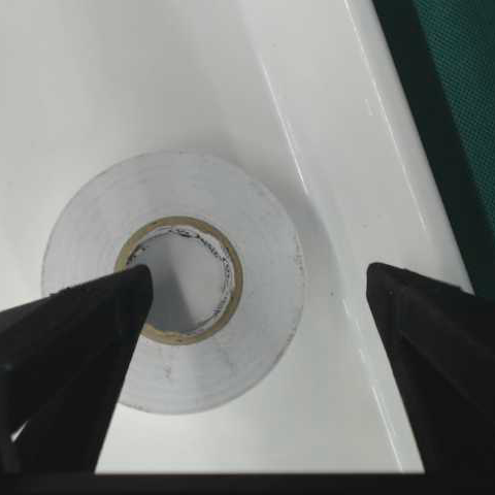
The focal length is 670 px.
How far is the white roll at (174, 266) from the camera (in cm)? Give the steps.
Physical size ≈ 7.5 cm
Edges: (106, 170), (257, 381)
Size in the image = sqrt((257 - 106)^2 + (381 - 170)^2) = 259 px
Depth = focal length * physical size / size in the image = 670 * 7.5 / 259 = 19.4 cm
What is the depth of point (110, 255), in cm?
19.2
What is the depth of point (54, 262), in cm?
18.9
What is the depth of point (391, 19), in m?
0.237
